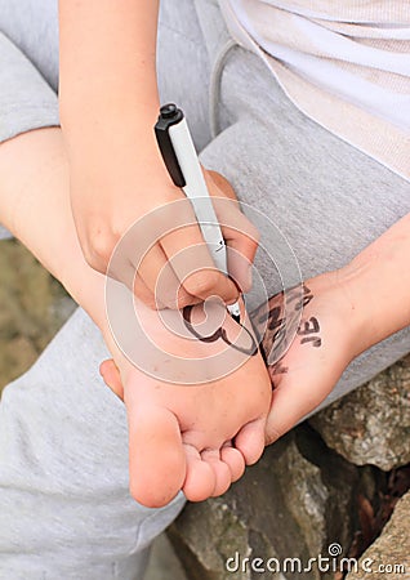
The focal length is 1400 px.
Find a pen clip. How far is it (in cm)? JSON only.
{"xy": [166, 142], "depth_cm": 76.7}
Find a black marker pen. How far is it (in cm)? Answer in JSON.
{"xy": [191, 183], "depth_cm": 81.0}
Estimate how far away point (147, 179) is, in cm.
85.1
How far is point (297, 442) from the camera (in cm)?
112.8
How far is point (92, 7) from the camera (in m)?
0.898
